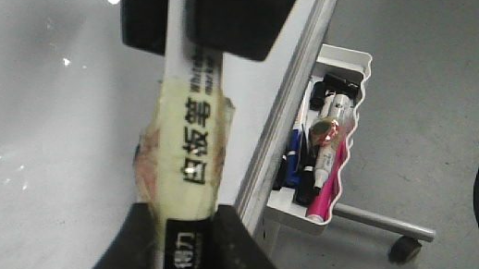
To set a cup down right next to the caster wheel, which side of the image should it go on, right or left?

Right

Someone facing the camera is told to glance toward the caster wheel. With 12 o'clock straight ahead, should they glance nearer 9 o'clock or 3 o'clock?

9 o'clock

